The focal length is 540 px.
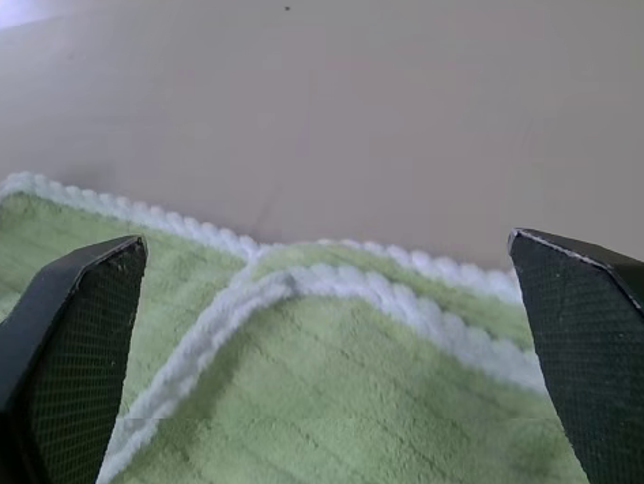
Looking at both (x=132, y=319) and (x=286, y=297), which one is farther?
(x=286, y=297)

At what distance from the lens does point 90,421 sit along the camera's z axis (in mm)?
72

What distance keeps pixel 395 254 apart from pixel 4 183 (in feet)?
0.753

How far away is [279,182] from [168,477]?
129 millimetres

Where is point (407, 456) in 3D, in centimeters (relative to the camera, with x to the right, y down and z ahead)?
(2.2, 5.5, 14.3)

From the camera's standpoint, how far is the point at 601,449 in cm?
7.8

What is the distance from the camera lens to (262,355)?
6.72 inches

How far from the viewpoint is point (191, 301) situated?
19.7 cm

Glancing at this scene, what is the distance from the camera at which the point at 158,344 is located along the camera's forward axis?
18.8cm

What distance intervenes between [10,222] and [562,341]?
0.276 m

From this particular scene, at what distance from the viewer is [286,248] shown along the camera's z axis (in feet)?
0.635

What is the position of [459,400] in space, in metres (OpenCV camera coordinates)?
(0.036, 0.042, 0.148)

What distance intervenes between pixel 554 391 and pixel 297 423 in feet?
0.274

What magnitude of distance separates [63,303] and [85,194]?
0.718 ft

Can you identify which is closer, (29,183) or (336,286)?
(336,286)

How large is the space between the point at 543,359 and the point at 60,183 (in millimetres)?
287

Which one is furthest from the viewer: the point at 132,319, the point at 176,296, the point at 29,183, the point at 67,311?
the point at 29,183

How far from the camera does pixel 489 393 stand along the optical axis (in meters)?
0.147

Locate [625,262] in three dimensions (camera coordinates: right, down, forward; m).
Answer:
(0.042, 0.003, 0.078)

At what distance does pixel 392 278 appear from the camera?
177 mm

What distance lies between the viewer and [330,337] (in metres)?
0.170

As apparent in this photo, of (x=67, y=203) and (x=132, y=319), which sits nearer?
(x=132, y=319)

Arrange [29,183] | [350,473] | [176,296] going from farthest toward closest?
[29,183]
[176,296]
[350,473]
